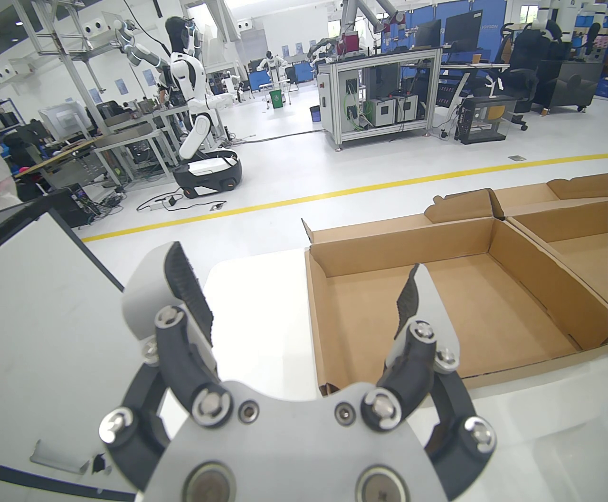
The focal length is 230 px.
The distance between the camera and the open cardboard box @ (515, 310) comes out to twelve inches.
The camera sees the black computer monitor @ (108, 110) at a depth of one hundred twenty-six inches.
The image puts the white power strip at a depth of one hundred one inches.
